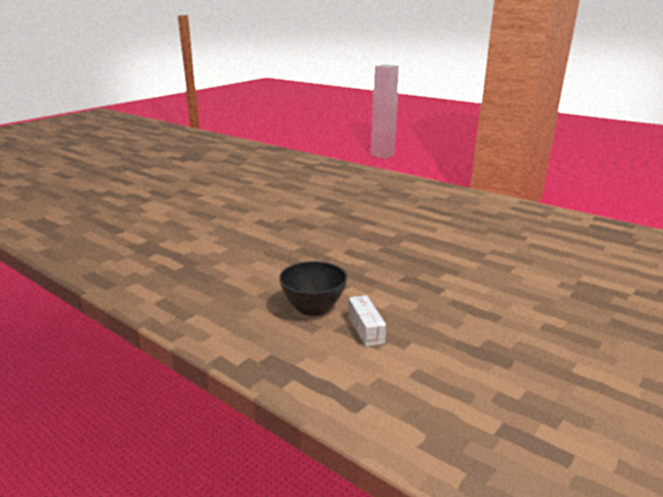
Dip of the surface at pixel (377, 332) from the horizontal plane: 89 degrees
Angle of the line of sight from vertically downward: 65 degrees
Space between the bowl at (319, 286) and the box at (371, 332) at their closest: 1 centimetre
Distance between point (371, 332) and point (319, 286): 12 centimetres
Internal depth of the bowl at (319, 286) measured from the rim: 4 centimetres
